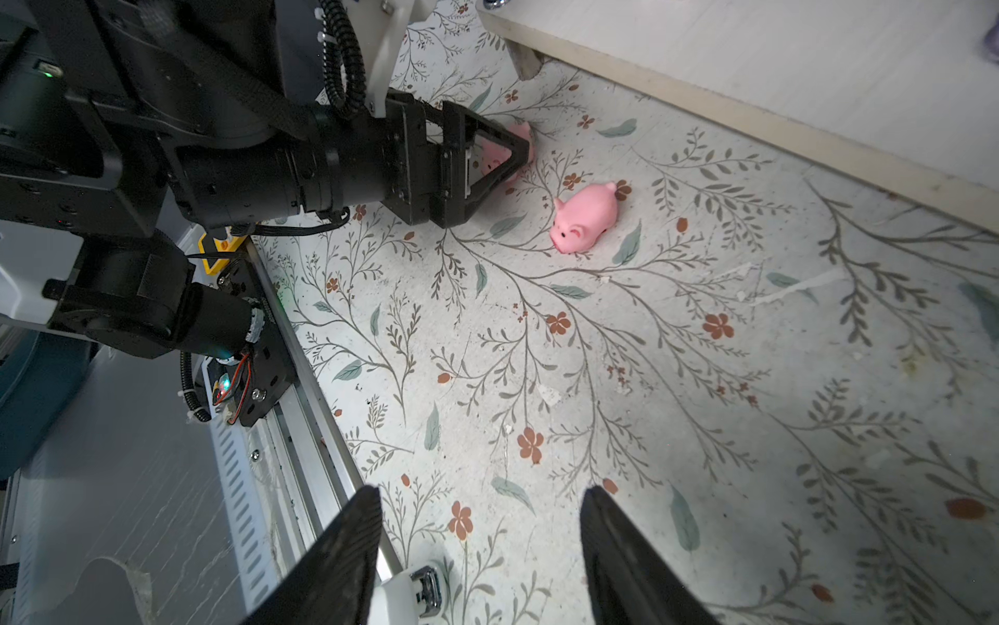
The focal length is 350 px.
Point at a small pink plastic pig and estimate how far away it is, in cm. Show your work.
Location: (584, 215)
Endpoints: (576, 193), (596, 240)
Apparent size = sqrt((596 - 576)^2 + (240 - 193)^2) = 51 px
Real size: about 3.1 cm
Depth = focal length * real size / apparent size = 350 * 3.1 / 51 = 21.3 cm
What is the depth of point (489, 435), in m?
0.23
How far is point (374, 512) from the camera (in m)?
0.08
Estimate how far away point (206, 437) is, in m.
0.36
